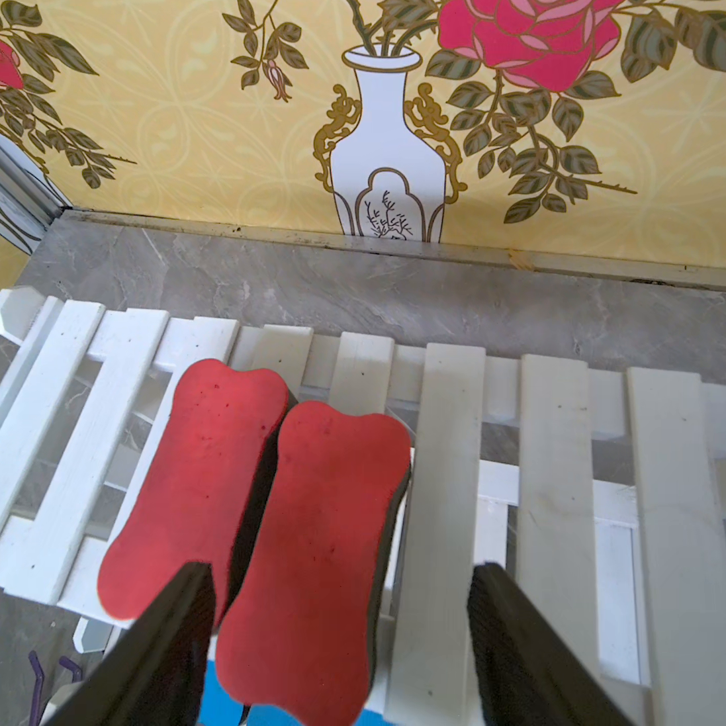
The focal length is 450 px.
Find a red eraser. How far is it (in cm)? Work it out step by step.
Location: (299, 625)
Edges: (253, 552), (383, 578)
Span in pixels = √((383 - 253)² + (578 - 552)²) = 133 px
Physical span ≈ 3.3 cm
Distance = focal length · physical span / span in pixels = 450 · 3.3 / 133 = 11.2 cm
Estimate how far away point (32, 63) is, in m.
0.469
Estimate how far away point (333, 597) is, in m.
0.107
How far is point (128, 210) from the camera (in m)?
0.656
